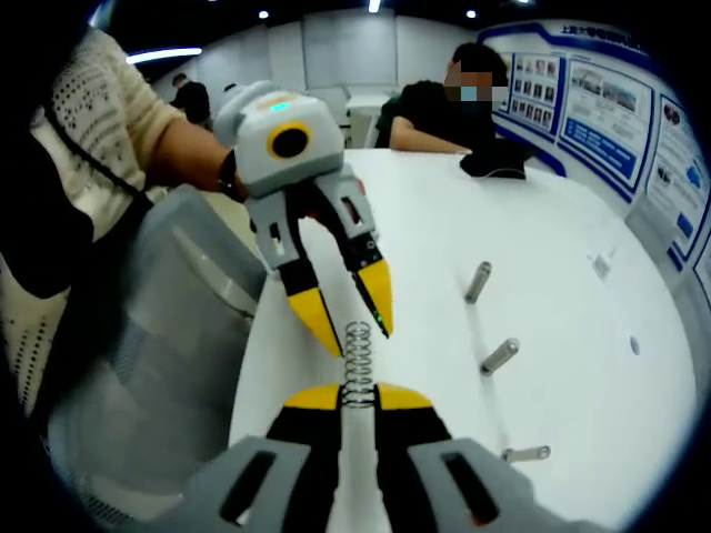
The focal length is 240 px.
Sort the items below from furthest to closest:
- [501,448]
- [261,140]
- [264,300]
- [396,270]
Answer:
1. [396,270]
2. [264,300]
3. [501,448]
4. [261,140]

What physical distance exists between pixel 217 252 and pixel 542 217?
0.603 meters

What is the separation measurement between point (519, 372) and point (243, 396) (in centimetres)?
28.1

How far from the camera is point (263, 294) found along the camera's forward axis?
0.889 feet

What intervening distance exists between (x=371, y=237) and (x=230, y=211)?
2322 millimetres

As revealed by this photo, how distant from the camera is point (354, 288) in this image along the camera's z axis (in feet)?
0.901

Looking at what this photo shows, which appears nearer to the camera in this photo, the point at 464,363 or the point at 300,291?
the point at 300,291

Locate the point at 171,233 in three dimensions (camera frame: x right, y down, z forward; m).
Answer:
(-0.206, -0.045, 0.194)

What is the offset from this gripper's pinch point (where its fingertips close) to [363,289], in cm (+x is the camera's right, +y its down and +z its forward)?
(-0.1, -5.2, 2.9)

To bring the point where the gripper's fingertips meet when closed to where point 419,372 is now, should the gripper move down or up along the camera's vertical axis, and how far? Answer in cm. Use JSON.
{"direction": "down", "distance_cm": 3.1}

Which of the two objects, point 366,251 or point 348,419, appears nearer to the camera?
point 366,251

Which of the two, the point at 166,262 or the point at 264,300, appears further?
the point at 264,300

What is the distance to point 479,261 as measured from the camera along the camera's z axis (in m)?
0.299

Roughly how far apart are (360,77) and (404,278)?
4.597m

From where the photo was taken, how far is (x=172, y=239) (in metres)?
0.197

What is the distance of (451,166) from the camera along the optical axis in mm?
545

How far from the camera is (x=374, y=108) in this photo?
1593mm

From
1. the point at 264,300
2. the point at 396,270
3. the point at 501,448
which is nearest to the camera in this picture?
the point at 501,448

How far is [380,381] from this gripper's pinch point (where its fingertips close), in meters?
0.082

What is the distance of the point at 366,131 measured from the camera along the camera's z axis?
7.037 ft

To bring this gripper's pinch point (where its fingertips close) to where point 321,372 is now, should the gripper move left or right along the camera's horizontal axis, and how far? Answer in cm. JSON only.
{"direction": "left", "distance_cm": 3.9}

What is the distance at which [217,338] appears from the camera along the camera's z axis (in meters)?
0.246

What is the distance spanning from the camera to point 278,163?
13.4 centimetres

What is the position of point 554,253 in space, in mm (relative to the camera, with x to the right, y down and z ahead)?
(350, -38, 308)

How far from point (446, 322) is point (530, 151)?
57.5 centimetres

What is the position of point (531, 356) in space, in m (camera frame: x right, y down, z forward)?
(0.193, 0.092, 0.197)

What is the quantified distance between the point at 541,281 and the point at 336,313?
29.7cm
